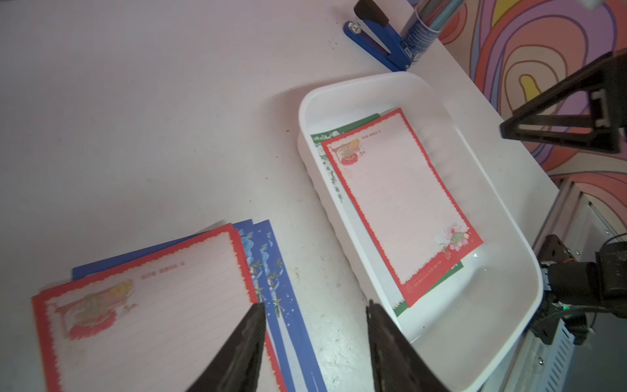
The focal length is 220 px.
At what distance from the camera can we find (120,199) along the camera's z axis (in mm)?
234

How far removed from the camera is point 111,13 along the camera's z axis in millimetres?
297

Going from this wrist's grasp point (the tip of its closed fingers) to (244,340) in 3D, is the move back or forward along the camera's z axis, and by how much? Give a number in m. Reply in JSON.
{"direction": "back", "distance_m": 0.024}

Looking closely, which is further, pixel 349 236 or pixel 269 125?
pixel 269 125

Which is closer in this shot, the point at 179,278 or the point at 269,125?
the point at 179,278

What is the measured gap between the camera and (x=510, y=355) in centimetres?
32.4

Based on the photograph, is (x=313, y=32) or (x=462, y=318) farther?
(x=313, y=32)

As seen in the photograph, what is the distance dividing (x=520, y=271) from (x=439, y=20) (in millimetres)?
417

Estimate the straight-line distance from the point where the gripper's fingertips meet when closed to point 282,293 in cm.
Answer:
17.3

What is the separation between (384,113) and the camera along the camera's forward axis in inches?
15.55

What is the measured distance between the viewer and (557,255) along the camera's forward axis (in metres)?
0.41

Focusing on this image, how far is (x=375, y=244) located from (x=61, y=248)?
0.34 metres

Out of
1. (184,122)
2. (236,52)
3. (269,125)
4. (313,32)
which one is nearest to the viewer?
(184,122)

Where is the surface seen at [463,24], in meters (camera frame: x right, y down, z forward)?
(0.382, -0.404, 0.561)

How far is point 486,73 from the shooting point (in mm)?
568

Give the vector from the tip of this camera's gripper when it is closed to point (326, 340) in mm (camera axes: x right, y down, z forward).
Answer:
(13, 110, 158)

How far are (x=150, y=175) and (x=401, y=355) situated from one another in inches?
11.42

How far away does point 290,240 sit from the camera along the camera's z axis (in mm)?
276

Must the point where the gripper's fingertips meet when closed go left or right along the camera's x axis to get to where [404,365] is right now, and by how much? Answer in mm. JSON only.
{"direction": "right", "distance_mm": 25}

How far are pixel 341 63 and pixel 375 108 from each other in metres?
0.11

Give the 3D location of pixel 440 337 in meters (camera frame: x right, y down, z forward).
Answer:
(0.160, 0.173, 0.279)

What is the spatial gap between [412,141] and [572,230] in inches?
16.58

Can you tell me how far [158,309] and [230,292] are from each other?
0.215ft

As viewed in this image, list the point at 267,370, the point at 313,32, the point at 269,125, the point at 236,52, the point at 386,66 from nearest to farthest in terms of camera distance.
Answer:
the point at 267,370, the point at 269,125, the point at 236,52, the point at 313,32, the point at 386,66

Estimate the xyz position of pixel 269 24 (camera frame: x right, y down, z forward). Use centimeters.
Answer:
(-7.9, -27.9, 38.8)

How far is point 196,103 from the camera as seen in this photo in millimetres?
296

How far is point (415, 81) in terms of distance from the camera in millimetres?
358
